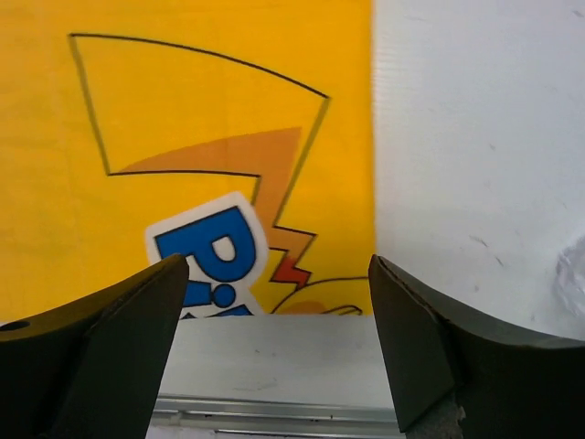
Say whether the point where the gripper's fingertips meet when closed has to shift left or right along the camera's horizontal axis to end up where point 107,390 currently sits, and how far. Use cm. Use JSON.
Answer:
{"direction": "left", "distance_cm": 3.8}

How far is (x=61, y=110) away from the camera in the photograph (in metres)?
0.241

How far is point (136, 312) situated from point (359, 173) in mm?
183

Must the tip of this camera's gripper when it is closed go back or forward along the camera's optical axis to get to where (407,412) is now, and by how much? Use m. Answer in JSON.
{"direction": "back", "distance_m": 0.049}

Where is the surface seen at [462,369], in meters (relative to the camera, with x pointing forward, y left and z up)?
(0.069, -0.033, -0.028)

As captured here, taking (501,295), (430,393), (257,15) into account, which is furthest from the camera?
(501,295)

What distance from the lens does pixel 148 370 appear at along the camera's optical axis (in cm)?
10.8

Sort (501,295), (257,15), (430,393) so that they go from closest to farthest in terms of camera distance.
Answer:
1. (430,393)
2. (257,15)
3. (501,295)

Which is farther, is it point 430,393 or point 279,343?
point 279,343

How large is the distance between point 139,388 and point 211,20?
0.724 feet

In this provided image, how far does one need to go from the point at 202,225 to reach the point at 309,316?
104mm

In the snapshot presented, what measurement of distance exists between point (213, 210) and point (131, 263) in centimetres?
7.3

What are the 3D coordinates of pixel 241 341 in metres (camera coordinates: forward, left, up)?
(0.274, 0.039, -0.089)

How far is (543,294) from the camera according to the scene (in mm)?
265

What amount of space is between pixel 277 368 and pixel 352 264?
0.332 feet

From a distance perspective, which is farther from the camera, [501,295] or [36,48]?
[501,295]

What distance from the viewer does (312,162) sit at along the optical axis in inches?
9.66

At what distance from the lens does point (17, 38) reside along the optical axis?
23.3 cm

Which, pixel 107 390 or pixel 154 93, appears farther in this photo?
pixel 154 93

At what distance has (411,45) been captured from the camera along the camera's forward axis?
233 mm

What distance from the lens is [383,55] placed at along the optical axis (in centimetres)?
23.5

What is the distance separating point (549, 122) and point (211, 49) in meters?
0.233

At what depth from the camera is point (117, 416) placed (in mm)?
90

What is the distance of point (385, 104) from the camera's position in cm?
24.1

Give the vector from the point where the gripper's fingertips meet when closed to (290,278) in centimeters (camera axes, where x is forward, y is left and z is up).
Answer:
(11.2, -0.4, -2.2)

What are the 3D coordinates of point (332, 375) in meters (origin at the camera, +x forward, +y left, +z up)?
(0.279, -0.031, -0.118)

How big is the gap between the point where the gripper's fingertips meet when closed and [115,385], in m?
0.076
